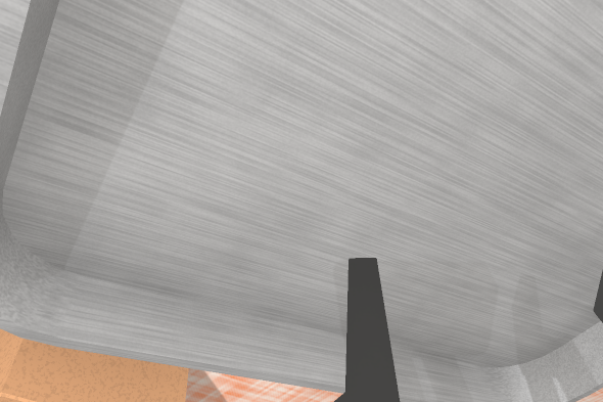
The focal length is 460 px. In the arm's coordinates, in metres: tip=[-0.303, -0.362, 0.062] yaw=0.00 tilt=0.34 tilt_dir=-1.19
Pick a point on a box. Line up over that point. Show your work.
Box: at (82, 375)
Going straight down, the gripper lands at: (418, 140)
Error right in the image ≈ -0.142 m
Error up in the image ≈ -0.087 m
Image right, in the arm's axes = (cos(yaw), sin(yaw)) = (cos(0.00), sin(0.00)) = (1.000, 0.000)
Image up, in the arm's axes = (-sin(yaw), cos(yaw)) = (0.000, 1.000)
Move = error right · image right + error up · image up = -0.142 · (1.000, 0.000) + (-0.087) · (0.000, 1.000) = (-0.142, -0.087) m
Target = tip + move = (-0.303, -0.362) + (-0.142, -0.087) = (-0.445, -0.449) m
Distance to move = √((-0.142)² + (-0.087)²) = 0.167 m
Already lined up (within 0.02 m)? 0.167 ≥ 0.02, so no
